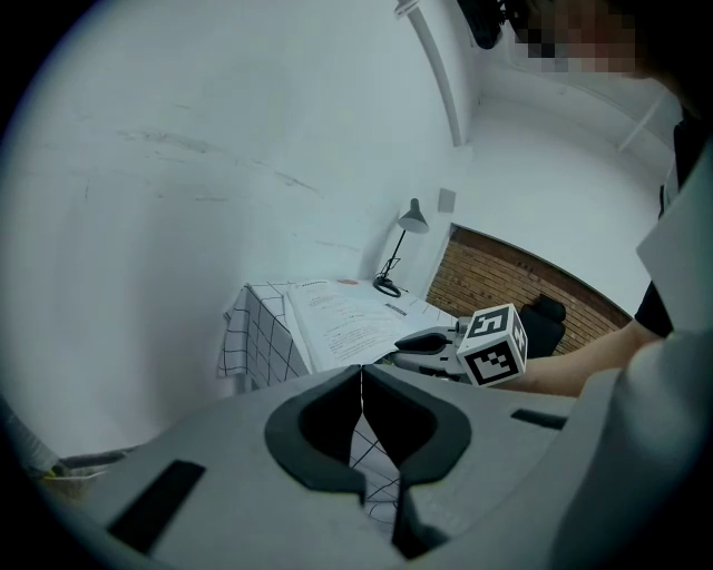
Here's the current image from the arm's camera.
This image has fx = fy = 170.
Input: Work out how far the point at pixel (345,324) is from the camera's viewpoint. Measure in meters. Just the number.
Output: 0.314
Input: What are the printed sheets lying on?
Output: They're on the table covered with a white cloth with a dark grid pattern.
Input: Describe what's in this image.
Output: A wide-angle gripper view of a room with a table under a black-and-white grid cloth holding printed papers and a desk lamp, while a person on the right holds another gripper with a marker cube on it.
